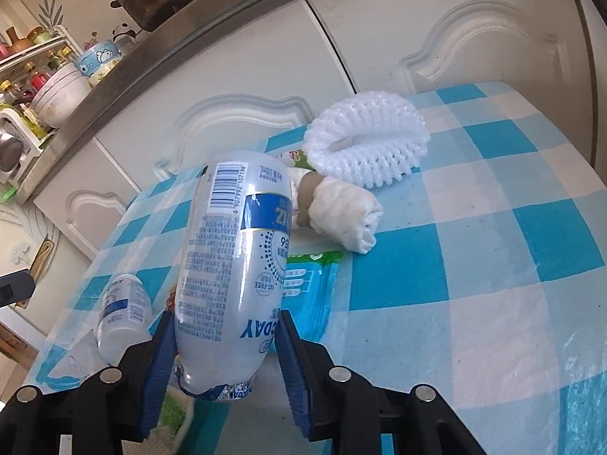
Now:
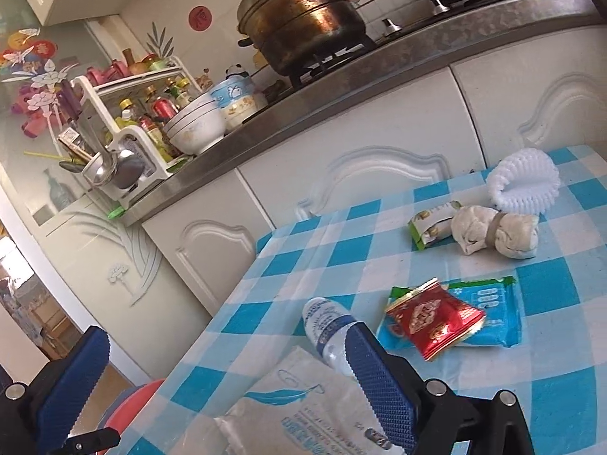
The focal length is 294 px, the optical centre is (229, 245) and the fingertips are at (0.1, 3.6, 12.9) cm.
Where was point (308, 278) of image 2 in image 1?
[142, 247]
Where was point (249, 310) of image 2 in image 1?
[95, 284]
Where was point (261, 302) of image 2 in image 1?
[105, 275]
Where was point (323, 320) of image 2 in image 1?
[103, 304]
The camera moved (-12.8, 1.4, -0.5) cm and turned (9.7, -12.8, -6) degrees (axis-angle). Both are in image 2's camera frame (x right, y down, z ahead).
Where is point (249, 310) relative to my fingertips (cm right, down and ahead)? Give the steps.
Match in image 1: (95, 284)
Lens distortion: too large to triangulate
Estimated depth: about 37.9 cm
Right of the camera = (x - centre x) * depth / focal length = (249 - 229) * 37.9 / 294 = 2.6 cm
Down from the camera = (y - centre y) * depth / focal length = (310 - 245) * 37.9 / 294 = 8.4 cm
Offset = (right, down, depth) - fingertips = (2.6, 8.4, 37.9) - (0.1, 3.6, 12.9) = (2.5, 4.8, 25.0) cm
If I closed now, would that point be between the fingertips? no
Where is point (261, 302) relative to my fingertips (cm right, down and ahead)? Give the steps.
Match in image 1: (105, 275)
Lens distortion: too large to triangulate
Estimated depth: about 37.7 cm
Right of the camera = (x - centre x) * depth / focal length = (261 - 229) * 37.7 / 294 = 4.1 cm
Down from the camera = (y - centre y) * depth / focal length = (302 - 245) * 37.7 / 294 = 7.3 cm
Offset = (right, down, depth) - fingertips = (4.1, 7.3, 37.7) - (0.1, 3.6, 12.9) = (4.0, 3.7, 24.8) cm
If I closed now, would that point be between the fingertips? no
